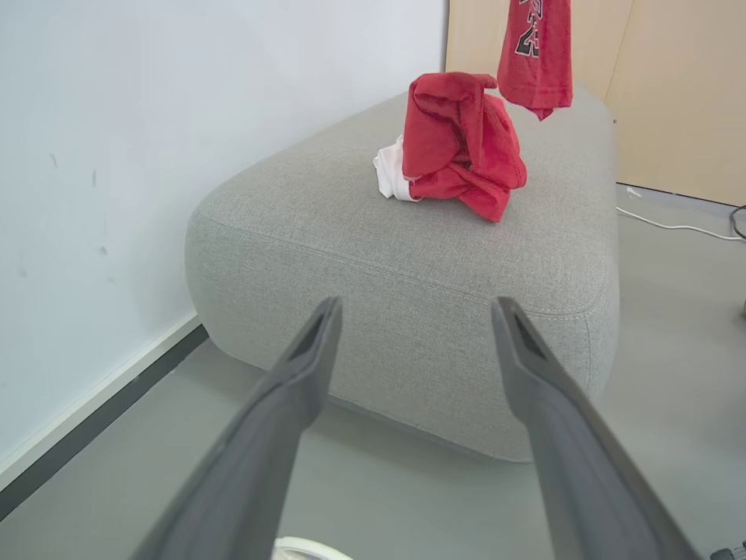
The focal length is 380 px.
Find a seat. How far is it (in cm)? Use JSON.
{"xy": [420, 272], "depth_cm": 39.4}
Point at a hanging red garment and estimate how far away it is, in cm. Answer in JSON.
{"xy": [535, 54], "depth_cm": 27.0}
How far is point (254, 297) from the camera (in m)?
0.452
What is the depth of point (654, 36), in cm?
103.5
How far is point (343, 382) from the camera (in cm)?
47.5
